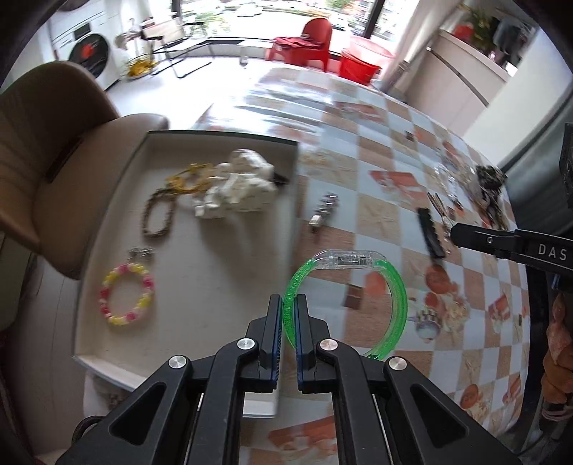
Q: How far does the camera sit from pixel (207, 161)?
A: around 255 millimeters
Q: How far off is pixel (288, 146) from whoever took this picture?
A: around 254 millimeters
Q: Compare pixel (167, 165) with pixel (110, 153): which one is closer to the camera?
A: pixel (167, 165)
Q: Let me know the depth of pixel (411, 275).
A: around 245 millimeters
